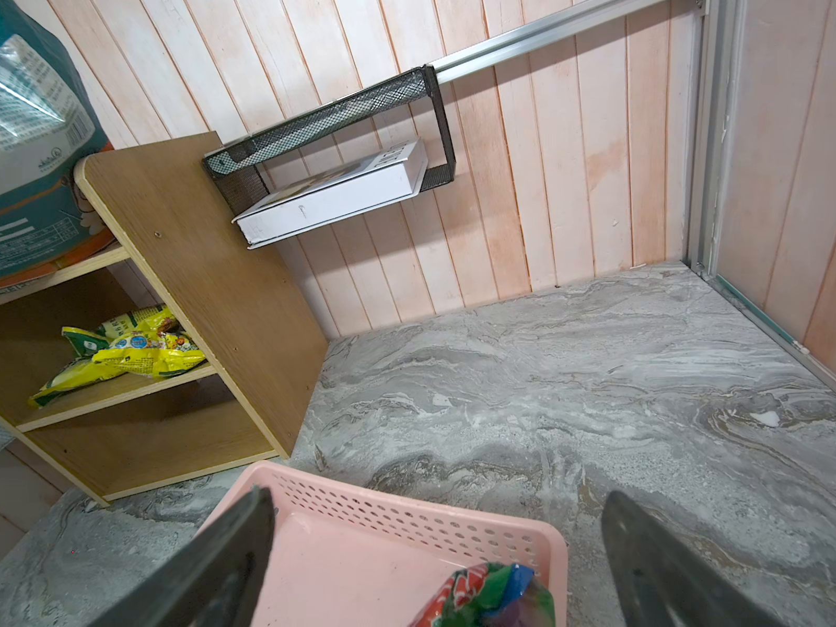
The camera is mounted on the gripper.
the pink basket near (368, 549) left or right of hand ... left
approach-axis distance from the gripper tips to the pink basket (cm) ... 15.7
